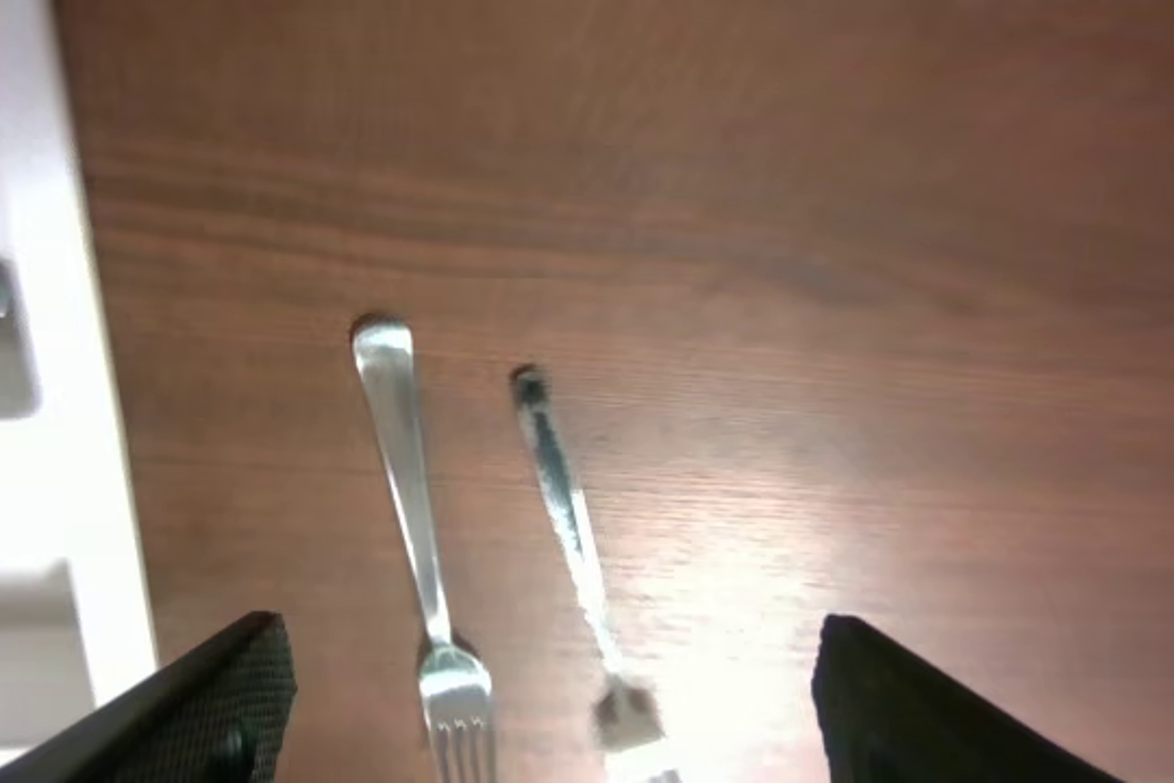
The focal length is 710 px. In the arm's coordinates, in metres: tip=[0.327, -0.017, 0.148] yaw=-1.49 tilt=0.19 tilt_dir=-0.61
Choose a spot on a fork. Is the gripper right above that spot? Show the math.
Fork: pixel (453, 675)
Spot straight below the gripper: (493, 370)
Offset right in the picture ≈ -0.018 m
Offset up in the picture ≈ -0.122 m
Picture right, in the arm's axes = (cos(yaw), sin(yaw)) = (cos(-1.49), sin(-1.49)) = (0.081, -0.997)
Picture up, in the arm's axes = (-sin(yaw), cos(yaw)) = (0.997, 0.081)
Move = offset right × picture right + offset up × picture up = -0.018 × (0.081, -0.997) + (-0.122) × (0.997, 0.081) = (-0.123, 0.008) m
Target = tip + move = (0.327, -0.017) + (-0.123, 0.008) = (0.204, -0.009) m
Length of the move = √((-0.123)² + 0.008²) = 0.123 m
Lined up (within 0.02 m)? 0.123 ≥ 0.02, so no
